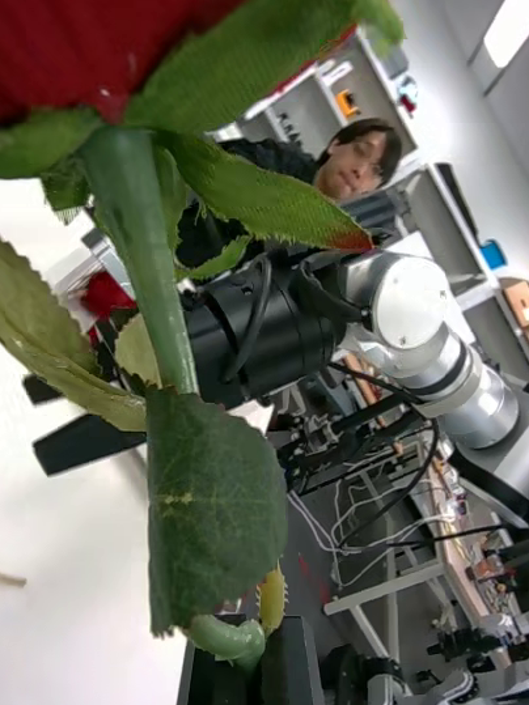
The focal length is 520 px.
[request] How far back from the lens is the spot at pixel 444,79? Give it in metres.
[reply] About 5.312 m.
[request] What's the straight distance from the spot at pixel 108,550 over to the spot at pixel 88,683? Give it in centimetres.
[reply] About 13.7 cm.
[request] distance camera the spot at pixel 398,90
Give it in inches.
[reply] About 207.3 in.
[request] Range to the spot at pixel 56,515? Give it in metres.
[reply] About 0.522 m.
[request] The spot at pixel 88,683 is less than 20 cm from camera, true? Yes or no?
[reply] No.
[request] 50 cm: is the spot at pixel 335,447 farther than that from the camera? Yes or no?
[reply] Yes.
